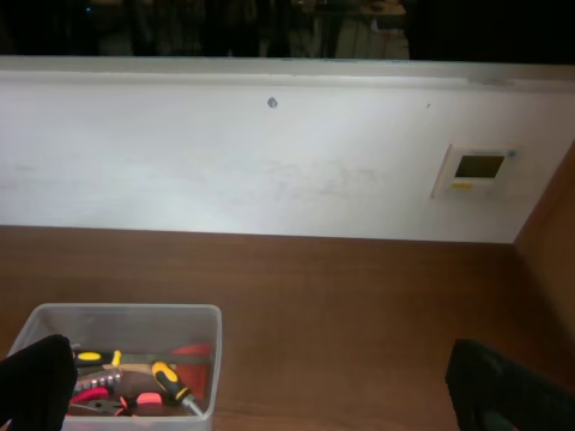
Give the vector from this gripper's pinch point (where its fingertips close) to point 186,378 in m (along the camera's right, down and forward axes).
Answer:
(-0.162, 0.237, 0.540)

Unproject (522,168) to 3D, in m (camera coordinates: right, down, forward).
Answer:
(0.452, -0.091, 0.778)

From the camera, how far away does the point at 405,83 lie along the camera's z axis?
661mm

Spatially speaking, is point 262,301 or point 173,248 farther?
point 173,248

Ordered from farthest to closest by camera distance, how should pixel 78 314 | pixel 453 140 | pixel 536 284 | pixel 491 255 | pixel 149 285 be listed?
1. pixel 491 255
2. pixel 536 284
3. pixel 149 285
4. pixel 453 140
5. pixel 78 314

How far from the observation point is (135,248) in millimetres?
859

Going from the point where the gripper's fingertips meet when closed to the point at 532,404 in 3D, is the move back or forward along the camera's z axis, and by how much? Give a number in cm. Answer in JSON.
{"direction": "back", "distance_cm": 2.5}

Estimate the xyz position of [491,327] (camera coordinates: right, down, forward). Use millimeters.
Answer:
(387, 213, 764)

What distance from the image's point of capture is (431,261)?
2.889ft

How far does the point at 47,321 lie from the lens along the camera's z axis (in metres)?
0.622

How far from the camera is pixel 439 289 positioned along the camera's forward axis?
2.706ft

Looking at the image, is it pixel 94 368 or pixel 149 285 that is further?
pixel 149 285

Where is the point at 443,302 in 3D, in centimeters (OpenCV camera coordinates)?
(31.2, 17.4, 80.2)

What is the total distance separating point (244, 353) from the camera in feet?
2.263

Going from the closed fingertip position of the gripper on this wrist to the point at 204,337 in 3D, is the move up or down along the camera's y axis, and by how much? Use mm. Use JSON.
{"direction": "down", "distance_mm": 181}

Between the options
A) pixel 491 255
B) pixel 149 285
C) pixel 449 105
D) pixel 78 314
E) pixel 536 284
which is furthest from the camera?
pixel 491 255

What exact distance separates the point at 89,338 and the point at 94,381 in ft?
0.279

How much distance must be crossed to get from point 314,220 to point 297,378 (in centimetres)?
34.3

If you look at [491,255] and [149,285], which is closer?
[149,285]

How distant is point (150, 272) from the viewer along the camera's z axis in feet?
2.663

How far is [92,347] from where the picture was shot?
2.207 ft

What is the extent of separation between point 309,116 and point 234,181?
211mm

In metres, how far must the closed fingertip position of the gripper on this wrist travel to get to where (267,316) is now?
0.676

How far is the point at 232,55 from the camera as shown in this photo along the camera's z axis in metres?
0.666

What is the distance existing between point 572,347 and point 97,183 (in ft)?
3.220

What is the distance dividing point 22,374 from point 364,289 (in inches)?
30.78

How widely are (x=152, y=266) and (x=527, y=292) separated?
0.788 metres
